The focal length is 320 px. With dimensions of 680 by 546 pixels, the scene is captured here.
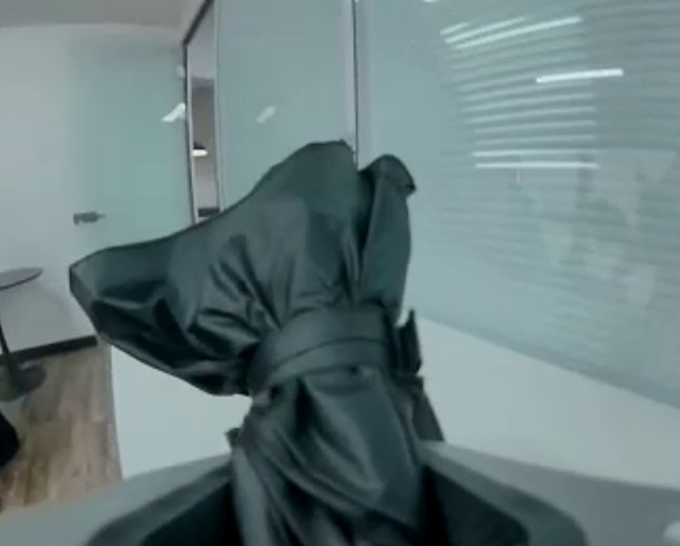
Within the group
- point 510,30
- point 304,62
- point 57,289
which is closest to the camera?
point 510,30

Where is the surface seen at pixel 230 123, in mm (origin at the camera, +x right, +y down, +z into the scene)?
(-528, -748, 1445)

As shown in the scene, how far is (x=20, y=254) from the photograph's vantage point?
1.586 metres

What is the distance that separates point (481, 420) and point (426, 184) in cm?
48.6

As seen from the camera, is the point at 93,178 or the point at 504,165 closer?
the point at 504,165

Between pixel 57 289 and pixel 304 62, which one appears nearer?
pixel 304 62

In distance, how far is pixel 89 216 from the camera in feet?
6.003

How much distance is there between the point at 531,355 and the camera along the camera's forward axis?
50.5cm

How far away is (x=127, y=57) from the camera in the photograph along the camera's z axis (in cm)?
182.3

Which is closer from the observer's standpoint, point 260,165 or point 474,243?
point 474,243

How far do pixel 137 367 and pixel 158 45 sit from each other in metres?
2.632

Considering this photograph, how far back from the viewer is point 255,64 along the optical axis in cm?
116.5

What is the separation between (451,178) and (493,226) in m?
0.131

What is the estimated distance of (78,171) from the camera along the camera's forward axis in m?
1.766

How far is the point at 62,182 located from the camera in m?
1.708

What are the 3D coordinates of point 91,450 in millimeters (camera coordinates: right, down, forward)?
(-1116, 795, 1063)

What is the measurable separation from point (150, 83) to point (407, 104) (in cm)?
228.3

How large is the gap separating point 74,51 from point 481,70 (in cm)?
265.9

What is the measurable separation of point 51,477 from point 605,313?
6.024 feet

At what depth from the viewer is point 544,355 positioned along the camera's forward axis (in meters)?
0.486

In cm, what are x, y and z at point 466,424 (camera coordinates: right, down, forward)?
(15.2, 17.6, 34.1)

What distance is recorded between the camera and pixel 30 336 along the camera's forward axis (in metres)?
1.682

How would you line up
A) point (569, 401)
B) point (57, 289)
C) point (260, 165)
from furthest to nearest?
1. point (57, 289)
2. point (260, 165)
3. point (569, 401)
